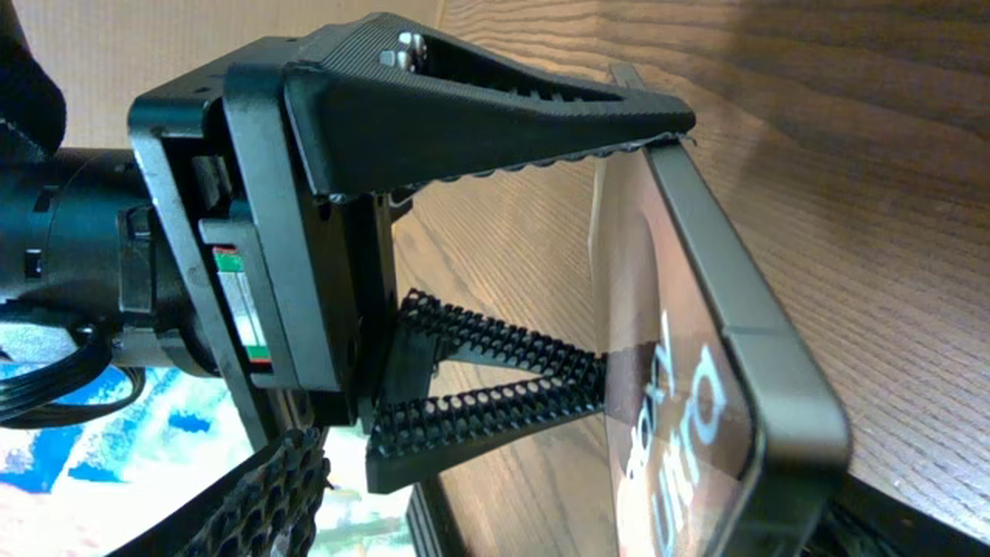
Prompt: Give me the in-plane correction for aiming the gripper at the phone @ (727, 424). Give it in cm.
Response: 2.5 cm right and 3.5 cm up.

